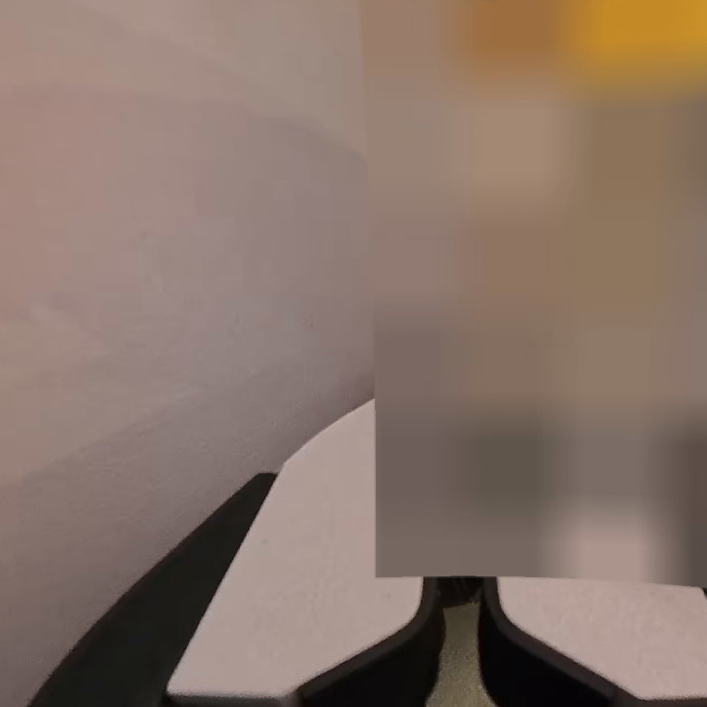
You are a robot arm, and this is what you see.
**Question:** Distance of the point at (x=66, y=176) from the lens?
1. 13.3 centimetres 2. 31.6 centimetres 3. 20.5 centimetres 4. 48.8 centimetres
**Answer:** 1. 13.3 centimetres

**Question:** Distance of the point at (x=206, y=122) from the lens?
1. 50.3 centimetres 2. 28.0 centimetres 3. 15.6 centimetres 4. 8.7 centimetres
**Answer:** 3. 15.6 centimetres

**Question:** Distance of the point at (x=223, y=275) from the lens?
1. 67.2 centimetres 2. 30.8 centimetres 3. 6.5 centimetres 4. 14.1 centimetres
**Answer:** 4. 14.1 centimetres

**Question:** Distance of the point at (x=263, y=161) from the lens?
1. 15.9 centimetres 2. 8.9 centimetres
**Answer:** 1. 15.9 centimetres

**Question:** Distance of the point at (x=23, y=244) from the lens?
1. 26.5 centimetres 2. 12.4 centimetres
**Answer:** 2. 12.4 centimetres

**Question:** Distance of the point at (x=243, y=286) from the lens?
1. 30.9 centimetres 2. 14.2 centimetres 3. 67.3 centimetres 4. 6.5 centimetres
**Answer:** 2. 14.2 centimetres

